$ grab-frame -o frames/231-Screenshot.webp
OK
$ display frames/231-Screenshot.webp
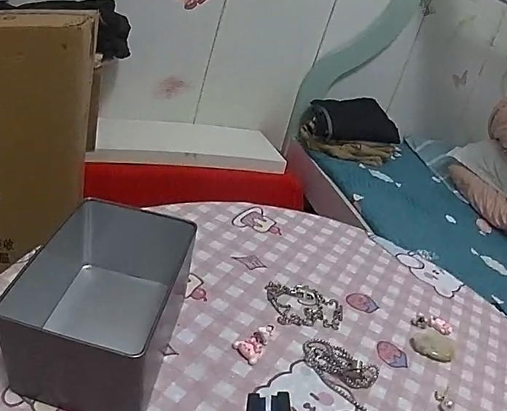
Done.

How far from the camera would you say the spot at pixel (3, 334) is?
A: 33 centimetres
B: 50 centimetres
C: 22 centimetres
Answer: C: 22 centimetres
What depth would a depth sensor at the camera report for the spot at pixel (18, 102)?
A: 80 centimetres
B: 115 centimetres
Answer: A: 80 centimetres
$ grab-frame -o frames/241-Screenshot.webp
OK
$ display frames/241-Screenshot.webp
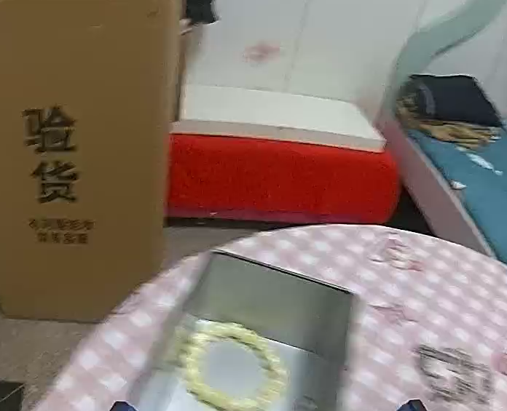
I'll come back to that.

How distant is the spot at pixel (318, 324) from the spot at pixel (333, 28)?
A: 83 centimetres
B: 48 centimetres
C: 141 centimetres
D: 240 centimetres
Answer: C: 141 centimetres
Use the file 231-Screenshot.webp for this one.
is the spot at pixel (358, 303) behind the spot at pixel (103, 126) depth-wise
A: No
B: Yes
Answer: A: No
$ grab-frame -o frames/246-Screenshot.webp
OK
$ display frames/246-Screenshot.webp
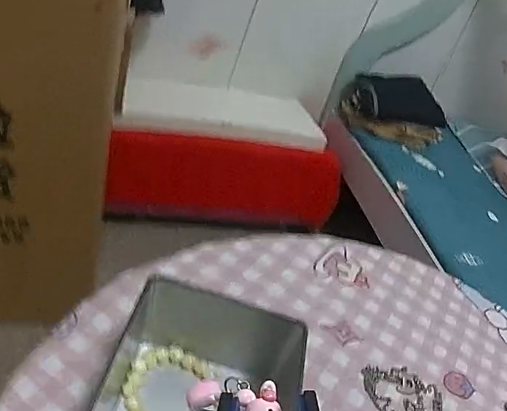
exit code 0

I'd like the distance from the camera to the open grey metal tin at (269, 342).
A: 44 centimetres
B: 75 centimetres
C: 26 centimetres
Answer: C: 26 centimetres
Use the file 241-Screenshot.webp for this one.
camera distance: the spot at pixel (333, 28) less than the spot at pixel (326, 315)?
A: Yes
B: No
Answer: B: No
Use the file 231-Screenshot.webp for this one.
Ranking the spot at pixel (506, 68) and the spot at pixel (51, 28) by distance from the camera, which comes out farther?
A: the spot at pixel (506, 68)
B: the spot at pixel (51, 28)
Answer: A: the spot at pixel (506, 68)
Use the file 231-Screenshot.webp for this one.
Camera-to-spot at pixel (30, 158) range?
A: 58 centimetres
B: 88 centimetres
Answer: B: 88 centimetres
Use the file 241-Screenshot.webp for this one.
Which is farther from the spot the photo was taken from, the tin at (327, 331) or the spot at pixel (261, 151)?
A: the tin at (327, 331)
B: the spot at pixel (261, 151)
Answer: B: the spot at pixel (261, 151)
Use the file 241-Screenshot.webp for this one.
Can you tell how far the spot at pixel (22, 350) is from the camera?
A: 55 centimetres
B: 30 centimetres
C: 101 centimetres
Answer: C: 101 centimetres
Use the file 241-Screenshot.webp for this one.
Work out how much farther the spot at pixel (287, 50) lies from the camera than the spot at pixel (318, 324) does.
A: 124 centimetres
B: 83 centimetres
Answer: A: 124 centimetres
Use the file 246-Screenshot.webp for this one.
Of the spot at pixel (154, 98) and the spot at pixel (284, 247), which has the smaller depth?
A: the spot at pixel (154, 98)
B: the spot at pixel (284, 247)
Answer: B: the spot at pixel (284, 247)
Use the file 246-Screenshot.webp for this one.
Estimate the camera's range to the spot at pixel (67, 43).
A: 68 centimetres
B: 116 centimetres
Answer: A: 68 centimetres
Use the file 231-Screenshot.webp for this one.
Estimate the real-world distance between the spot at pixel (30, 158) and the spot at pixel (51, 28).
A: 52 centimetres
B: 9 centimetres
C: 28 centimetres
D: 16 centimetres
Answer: C: 28 centimetres
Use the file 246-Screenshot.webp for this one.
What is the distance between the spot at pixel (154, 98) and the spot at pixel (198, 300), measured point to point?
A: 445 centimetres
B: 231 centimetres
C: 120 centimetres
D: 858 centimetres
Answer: C: 120 centimetres
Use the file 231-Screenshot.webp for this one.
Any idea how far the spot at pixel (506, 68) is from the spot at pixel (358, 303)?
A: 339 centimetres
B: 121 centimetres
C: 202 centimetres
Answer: C: 202 centimetres
